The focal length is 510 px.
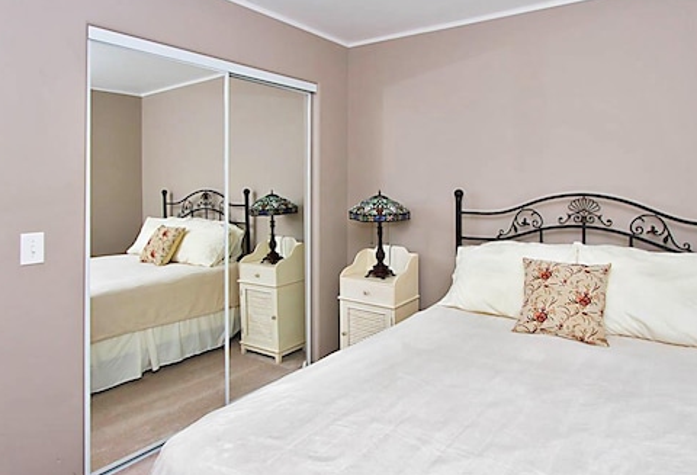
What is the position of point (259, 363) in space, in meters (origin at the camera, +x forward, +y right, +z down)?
(3.25, -0.56, 0.80)

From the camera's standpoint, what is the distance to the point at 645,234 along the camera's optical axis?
268 centimetres

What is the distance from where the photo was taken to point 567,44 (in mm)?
2888

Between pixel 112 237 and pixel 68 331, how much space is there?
0.47 metres

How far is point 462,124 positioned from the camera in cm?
330

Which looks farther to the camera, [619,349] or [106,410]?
[106,410]

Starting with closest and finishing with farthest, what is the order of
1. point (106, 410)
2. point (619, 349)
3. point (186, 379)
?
point (619, 349), point (106, 410), point (186, 379)

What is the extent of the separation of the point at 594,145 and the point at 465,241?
953 mm

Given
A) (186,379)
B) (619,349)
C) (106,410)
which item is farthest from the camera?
(186,379)

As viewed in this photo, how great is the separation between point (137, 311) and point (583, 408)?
2.11 meters

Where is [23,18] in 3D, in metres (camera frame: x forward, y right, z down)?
(2.08, -1.25, -0.84)

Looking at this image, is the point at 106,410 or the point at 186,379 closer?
the point at 106,410

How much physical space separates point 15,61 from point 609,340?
2.69 m

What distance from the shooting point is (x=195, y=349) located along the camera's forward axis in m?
2.94

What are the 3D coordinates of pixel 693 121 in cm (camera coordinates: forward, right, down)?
(252, 175, -59)

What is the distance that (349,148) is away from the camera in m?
3.87

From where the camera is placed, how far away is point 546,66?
116 inches

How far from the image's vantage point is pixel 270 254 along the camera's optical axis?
3314 millimetres

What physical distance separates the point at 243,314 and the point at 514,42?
7.60ft

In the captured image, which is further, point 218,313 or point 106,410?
point 218,313

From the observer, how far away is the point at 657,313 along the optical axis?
219cm

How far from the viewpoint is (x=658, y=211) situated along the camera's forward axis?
8.62ft

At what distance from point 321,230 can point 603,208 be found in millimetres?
1826
